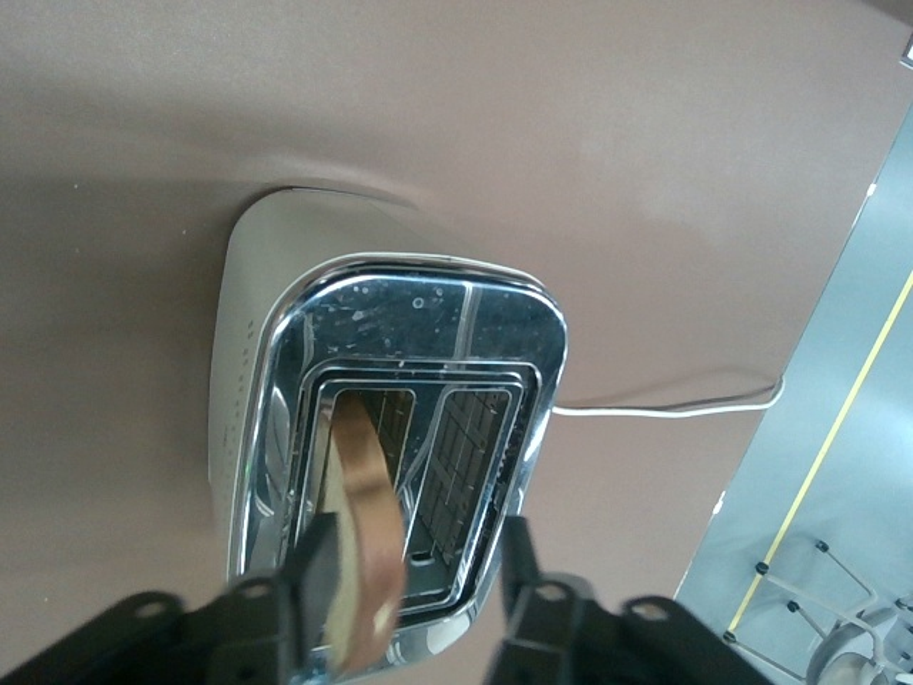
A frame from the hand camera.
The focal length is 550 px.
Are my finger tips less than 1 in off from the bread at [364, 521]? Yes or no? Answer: no
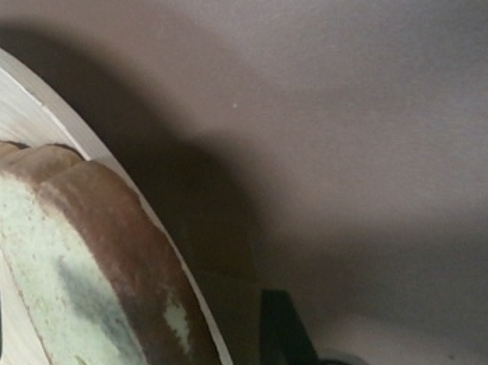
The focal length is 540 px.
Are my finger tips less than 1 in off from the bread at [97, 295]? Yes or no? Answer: yes
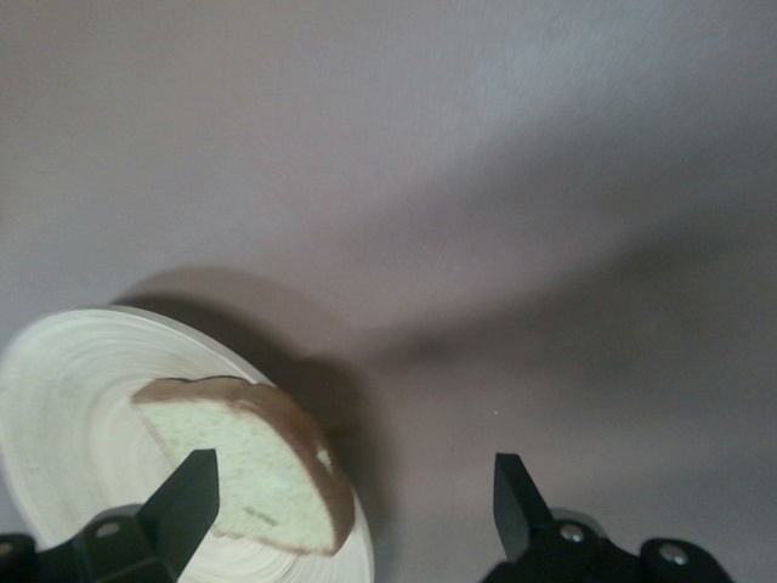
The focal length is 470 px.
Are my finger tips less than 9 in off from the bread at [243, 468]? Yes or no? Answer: yes
